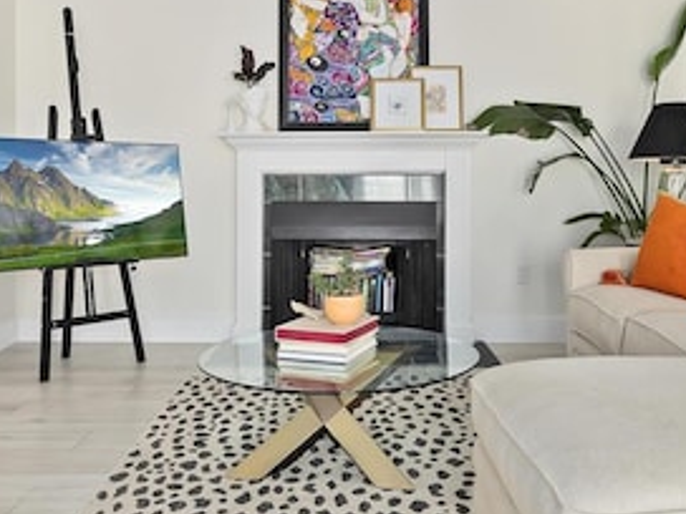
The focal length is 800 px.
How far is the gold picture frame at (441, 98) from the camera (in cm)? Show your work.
Endpoints: (437, 65), (437, 131)
Physical size ≈ 37.6 cm
Size in pixels = 131 - 65 = 66 px
Distance from the camera = focal length · physical size / size in pixels = 800 · 37.6 / 66 = 455.8 cm
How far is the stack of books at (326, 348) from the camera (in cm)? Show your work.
Endpoints: (274, 350), (378, 345)
Physical size ≈ 30.6 cm
Size in pixels = √((378 - 274)² + (350 - 345)²) = 104 px
Distance from the camera = focal length · physical size / size in pixels = 800 · 30.6 / 104 = 235.4 cm
